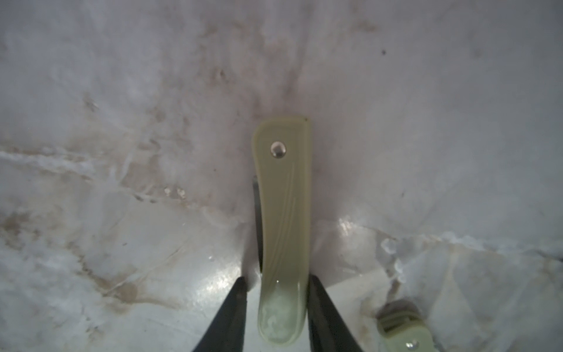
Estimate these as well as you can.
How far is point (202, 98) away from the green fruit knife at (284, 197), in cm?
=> About 4.8cm.
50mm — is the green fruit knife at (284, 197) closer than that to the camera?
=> No.
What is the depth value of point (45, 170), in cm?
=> About 8.7cm.
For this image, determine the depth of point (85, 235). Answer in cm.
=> About 9.5cm.
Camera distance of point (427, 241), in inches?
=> About 3.5in.
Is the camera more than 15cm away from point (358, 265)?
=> No.
